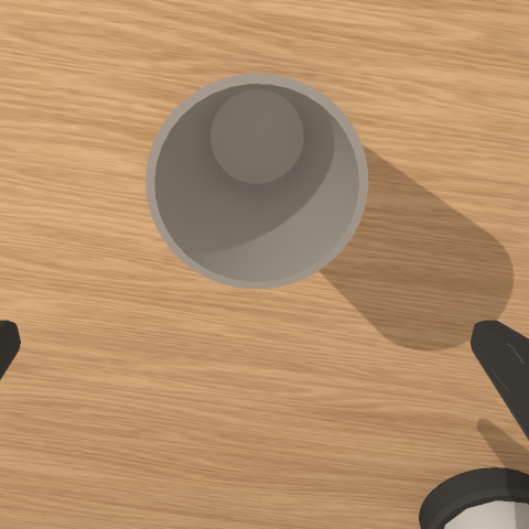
To grasp pixel x=335, y=473, the jaws have to slide right.
The cup located at x=257, y=181 sits 6.3 inches from the gripper's fingertips.
The gap between the jaw tips and pixel x=222, y=190 is about 5.5 inches.
